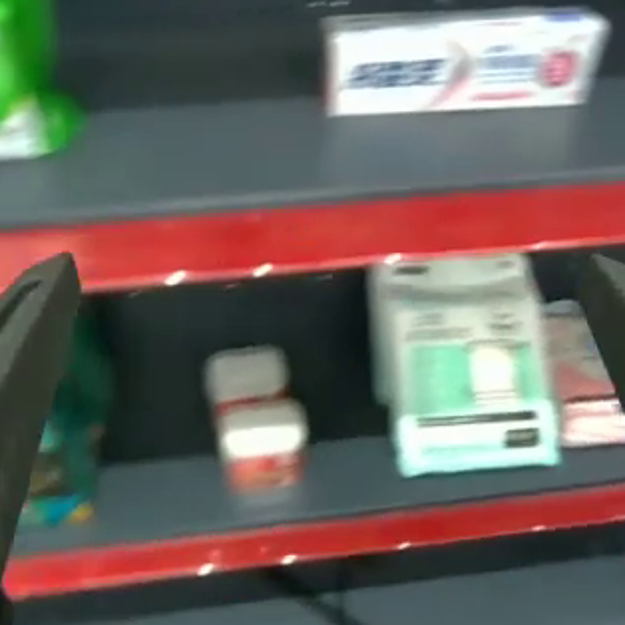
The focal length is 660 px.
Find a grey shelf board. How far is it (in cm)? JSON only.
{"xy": [247, 154], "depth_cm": 44.9}
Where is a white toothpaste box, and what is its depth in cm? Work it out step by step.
Location: (508, 56)
Opposite edges: (327, 66), (600, 55)
Size in the image = √((600 - 327)² + (66 - 55)²) = 273 px
Physical size ≈ 19.1 cm
Distance from the camera = focal length · physical size / size in the image = 660 · 19.1 / 273 = 46.2 cm
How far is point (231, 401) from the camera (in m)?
0.721
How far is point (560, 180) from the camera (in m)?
0.407
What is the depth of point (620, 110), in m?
0.464
